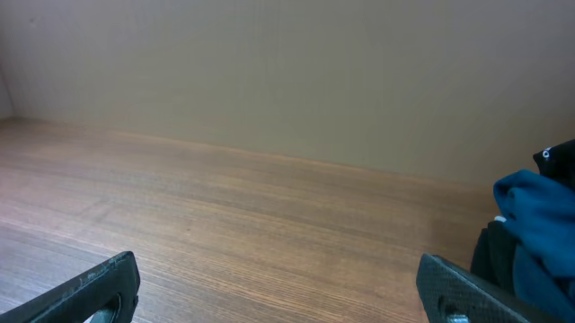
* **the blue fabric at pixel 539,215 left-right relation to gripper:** right
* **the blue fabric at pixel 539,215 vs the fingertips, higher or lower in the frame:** higher
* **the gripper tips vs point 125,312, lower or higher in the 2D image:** higher
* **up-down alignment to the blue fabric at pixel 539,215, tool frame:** down by 100 millimetres
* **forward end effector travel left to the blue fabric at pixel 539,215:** 171 millimetres
